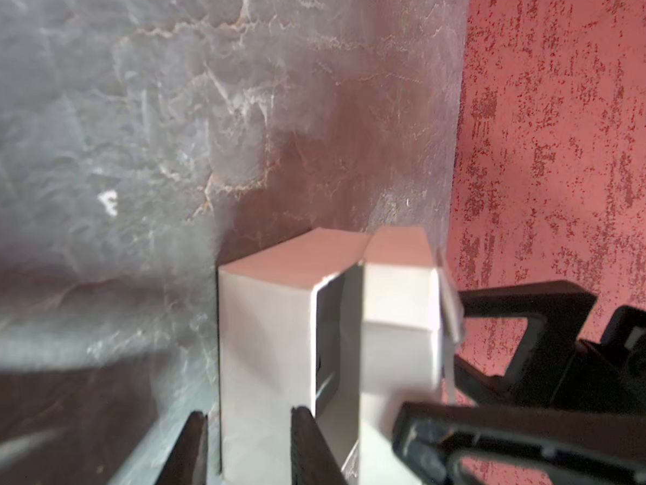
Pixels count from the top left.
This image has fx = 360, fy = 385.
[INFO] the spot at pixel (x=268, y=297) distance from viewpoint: 0.11 m
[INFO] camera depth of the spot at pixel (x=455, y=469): 0.11 m
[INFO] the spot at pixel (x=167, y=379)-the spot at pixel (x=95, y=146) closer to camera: the spot at pixel (x=95, y=146)
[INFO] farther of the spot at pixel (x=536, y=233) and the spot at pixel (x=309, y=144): the spot at pixel (x=536, y=233)
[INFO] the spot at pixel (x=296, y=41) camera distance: 0.14 m
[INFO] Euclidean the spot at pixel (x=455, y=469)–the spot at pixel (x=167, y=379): 0.08 m
